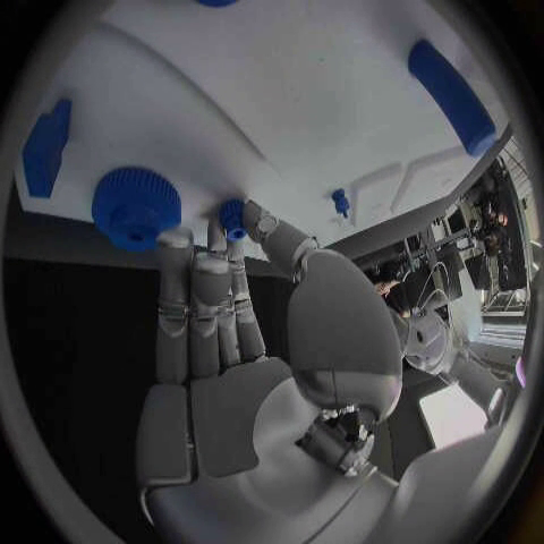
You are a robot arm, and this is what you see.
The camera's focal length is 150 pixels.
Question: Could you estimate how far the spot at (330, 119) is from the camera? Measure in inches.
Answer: 2.5

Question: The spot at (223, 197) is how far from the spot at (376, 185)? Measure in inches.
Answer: 5.4

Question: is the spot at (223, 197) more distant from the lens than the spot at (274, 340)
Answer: No.

